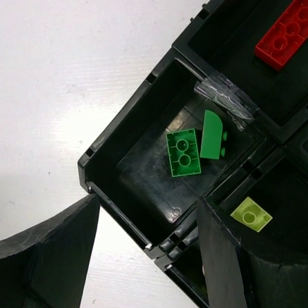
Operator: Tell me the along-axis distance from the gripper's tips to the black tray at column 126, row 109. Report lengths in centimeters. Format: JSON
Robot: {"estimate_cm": 11.7}
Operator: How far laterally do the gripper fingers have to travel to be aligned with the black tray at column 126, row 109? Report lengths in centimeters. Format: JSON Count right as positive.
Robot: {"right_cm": -2.2}
